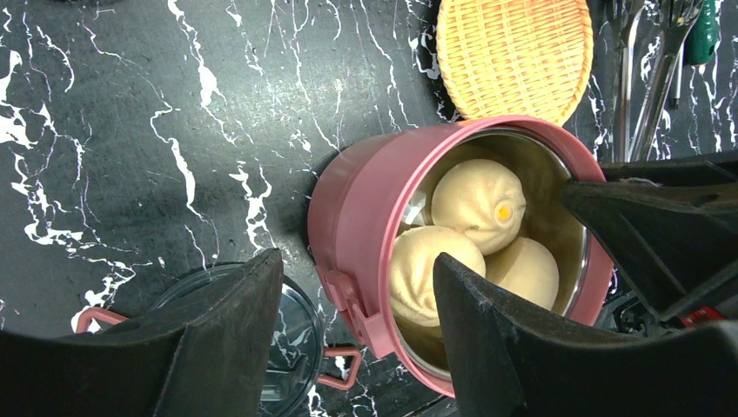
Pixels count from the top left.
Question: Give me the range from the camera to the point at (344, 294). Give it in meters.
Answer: Around 0.176 m.

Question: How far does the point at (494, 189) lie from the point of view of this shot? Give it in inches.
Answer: 8.3 in, roughly.

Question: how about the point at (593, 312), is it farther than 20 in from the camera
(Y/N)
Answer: N

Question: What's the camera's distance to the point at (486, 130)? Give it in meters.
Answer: Somewhere near 0.190 m.

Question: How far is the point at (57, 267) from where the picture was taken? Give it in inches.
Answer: I'd say 10.0 in.

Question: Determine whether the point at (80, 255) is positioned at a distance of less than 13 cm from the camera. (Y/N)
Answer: N

